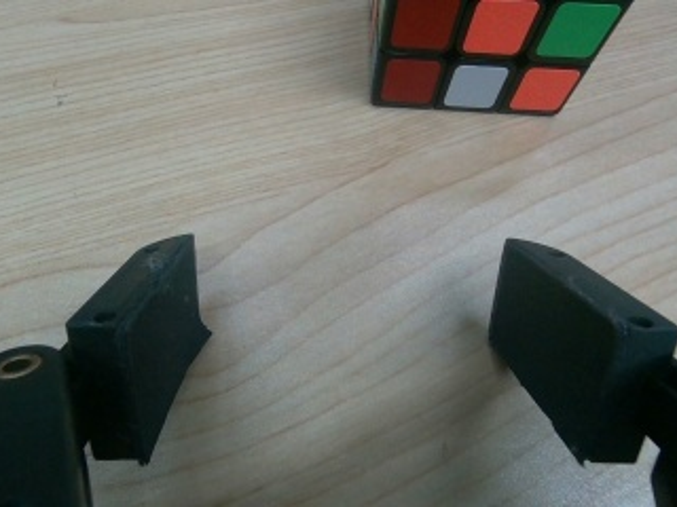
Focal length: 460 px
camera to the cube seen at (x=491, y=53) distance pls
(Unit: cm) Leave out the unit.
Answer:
12.1
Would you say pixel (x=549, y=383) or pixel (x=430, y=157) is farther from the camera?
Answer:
pixel (x=430, y=157)
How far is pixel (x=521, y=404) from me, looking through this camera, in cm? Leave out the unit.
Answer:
10.0
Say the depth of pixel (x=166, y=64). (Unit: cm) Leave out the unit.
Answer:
14.2
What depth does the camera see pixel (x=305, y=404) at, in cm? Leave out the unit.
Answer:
9.6
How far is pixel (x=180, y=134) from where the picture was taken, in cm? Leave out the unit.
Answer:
12.9
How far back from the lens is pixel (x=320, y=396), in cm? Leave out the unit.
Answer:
9.7
